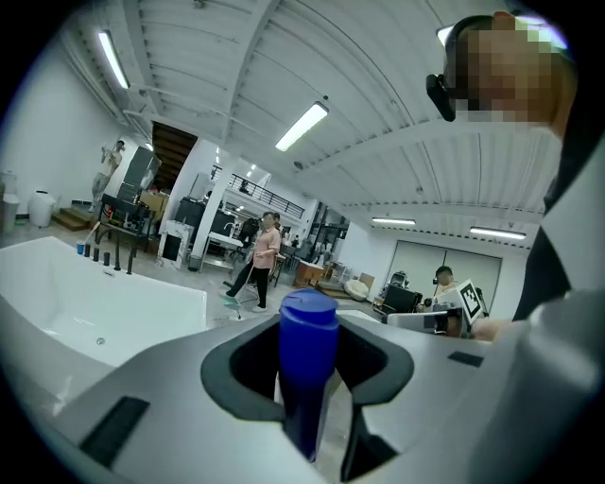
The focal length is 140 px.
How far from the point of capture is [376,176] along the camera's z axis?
2409 millimetres

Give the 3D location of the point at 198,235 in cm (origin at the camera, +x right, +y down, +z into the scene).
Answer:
(-212.4, -17.5, 249.6)

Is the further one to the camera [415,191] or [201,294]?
[415,191]

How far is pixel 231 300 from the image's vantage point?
6.637 feet

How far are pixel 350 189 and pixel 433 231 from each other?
296.2cm

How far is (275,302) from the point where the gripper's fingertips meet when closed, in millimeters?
2769

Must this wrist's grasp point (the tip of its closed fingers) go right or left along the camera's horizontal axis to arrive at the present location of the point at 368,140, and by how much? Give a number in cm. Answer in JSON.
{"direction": "right", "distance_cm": 89.2}

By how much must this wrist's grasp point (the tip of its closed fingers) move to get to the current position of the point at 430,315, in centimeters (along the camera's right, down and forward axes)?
(18.2, 5.4, 5.1)

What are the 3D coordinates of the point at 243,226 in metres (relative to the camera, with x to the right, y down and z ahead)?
(-1.613, -0.479, 3.585)

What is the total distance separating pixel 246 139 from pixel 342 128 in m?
2.053

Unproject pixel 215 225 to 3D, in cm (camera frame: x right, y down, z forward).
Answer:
(-204.7, -43.7, 294.8)

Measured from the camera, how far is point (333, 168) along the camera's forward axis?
2726mm

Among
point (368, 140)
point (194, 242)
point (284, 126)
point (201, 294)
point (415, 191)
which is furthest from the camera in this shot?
point (194, 242)

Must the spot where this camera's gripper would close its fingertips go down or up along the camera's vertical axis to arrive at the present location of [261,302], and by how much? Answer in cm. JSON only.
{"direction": "down", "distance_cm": 89.6}

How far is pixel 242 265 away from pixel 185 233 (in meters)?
1.514

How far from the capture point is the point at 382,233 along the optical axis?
506.3cm

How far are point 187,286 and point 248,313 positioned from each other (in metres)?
1.033

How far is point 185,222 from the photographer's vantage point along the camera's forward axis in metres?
2.564

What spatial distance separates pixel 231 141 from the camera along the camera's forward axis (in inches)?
99.00

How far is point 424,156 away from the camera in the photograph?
1450 mm

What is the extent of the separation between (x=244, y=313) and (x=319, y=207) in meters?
4.831

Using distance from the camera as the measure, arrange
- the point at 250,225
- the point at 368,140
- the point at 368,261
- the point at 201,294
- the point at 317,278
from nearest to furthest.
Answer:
the point at 201,294, the point at 368,140, the point at 250,225, the point at 317,278, the point at 368,261

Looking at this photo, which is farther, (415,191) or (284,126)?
(415,191)

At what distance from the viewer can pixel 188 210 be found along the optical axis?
255.2 centimetres

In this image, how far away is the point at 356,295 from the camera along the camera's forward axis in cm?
461.3

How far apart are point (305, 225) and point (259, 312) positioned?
4166mm

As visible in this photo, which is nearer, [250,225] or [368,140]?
[368,140]
